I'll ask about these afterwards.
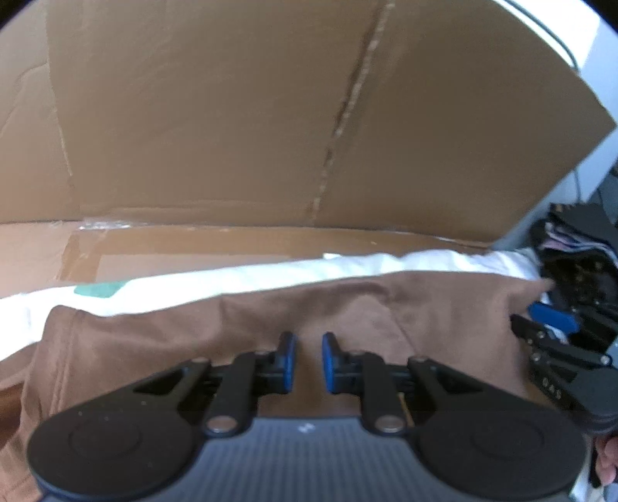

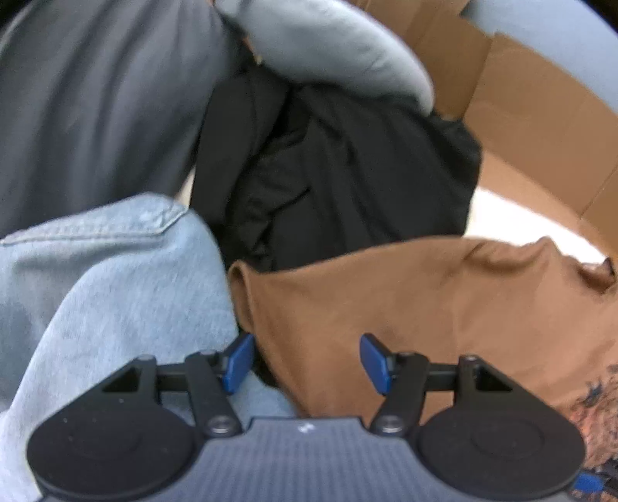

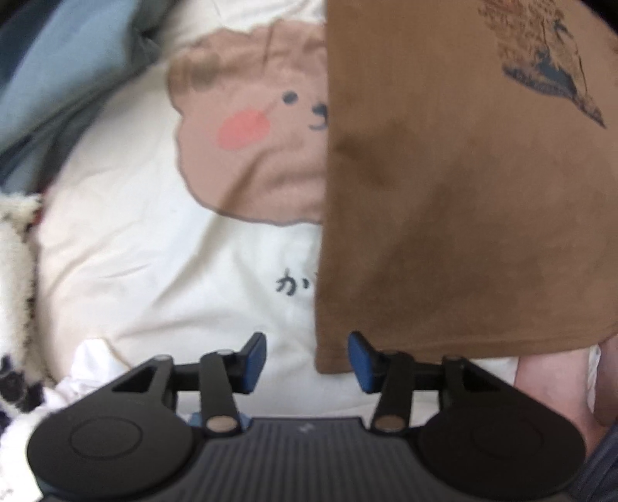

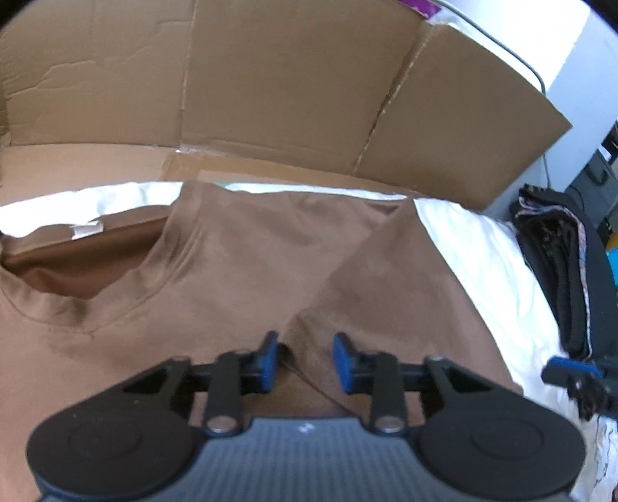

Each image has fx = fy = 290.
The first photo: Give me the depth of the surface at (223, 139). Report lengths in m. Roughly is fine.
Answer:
0.19 m.
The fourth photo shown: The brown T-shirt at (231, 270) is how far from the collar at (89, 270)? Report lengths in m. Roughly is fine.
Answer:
0.10 m.
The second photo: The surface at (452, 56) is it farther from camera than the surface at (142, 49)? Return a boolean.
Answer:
True
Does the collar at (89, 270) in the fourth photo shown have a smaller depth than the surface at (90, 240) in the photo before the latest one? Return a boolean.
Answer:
True
